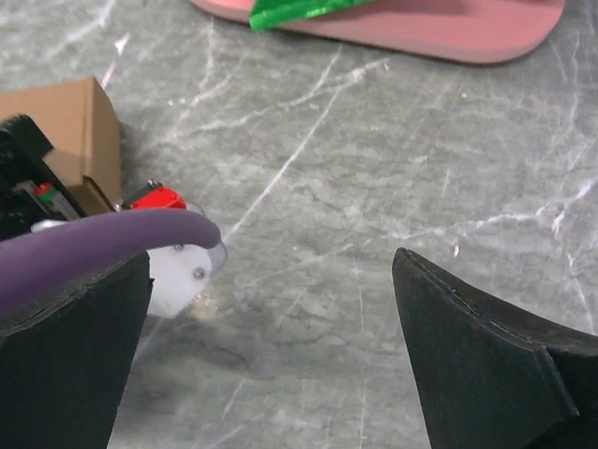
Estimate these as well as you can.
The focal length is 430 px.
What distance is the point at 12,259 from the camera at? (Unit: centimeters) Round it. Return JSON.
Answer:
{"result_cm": 6}
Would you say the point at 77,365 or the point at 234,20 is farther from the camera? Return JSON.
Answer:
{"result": "point at 234,20"}
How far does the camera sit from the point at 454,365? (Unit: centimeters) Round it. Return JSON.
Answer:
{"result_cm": 10}
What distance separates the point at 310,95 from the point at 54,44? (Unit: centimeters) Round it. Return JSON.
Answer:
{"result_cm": 26}
